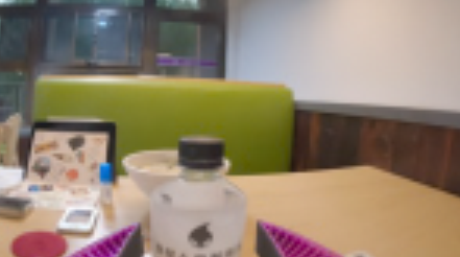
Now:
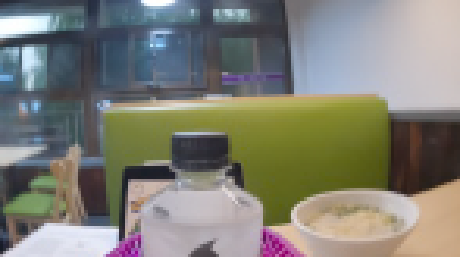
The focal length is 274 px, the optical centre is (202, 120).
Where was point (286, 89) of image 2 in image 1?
[218, 73]
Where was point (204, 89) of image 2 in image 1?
[139, 68]
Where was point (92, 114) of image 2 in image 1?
[33, 85]
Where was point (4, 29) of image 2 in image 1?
out of view
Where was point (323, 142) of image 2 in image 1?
[222, 123]
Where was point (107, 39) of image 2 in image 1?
[55, 15]
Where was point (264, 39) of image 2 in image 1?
[206, 26]
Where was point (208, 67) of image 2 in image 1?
[144, 48]
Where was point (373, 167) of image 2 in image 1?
[278, 149]
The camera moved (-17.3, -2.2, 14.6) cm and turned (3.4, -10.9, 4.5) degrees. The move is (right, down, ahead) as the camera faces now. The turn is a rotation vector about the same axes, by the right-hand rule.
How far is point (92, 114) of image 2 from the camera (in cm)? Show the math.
Match in image 1: (33, 85)
Lens distortion: too large to triangulate
Depth ~ 269.4 cm
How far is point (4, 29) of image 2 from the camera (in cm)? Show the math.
Match in image 1: out of view, so can't triangulate
Depth ~ 237.4 cm
